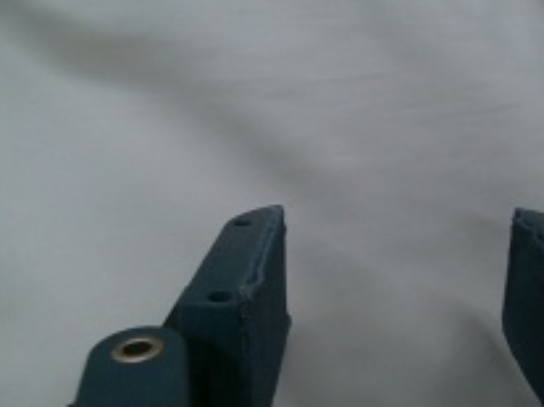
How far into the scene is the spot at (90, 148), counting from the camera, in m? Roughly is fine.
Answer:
about 0.16 m
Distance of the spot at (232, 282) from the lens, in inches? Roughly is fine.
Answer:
about 3 in
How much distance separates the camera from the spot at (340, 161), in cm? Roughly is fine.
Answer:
about 15 cm
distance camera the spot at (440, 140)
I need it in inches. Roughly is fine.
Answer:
about 6 in
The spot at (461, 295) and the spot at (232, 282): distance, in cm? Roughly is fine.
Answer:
about 7 cm
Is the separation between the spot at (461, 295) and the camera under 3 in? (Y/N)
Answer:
N
